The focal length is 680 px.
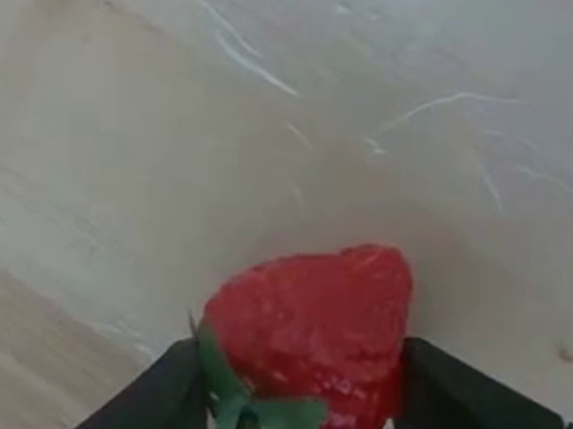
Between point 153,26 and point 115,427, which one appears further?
point 153,26

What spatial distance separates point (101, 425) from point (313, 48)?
2.72 inches

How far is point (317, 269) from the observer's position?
10.6 cm

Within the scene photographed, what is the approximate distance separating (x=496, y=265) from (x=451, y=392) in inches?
1.43

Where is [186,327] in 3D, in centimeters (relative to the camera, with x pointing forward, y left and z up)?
(12.0, 1.8, -2.0)

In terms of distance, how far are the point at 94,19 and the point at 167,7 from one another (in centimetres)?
1.3

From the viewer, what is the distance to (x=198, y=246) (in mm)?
118

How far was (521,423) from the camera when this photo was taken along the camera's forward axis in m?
0.075

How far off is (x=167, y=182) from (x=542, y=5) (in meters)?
0.066

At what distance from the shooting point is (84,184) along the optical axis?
0.389 ft

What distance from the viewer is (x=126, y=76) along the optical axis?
0.379ft

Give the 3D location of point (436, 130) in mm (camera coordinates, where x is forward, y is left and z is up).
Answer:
(113, -24, 14)

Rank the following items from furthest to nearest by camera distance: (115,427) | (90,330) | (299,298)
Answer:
(90,330) > (299,298) > (115,427)

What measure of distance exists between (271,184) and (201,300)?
0.080 feet

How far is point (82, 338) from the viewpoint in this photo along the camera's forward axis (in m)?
0.122

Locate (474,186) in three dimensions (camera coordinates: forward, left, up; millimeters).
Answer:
(113, -30, 4)

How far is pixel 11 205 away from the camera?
0.120m

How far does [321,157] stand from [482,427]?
5.4 cm

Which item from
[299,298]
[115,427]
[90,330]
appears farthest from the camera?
[90,330]

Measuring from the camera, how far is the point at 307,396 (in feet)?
0.308

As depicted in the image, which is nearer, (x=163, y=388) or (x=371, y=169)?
(x=163, y=388)

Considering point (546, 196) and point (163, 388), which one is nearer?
point (163, 388)

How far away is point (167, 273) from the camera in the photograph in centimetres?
11.9
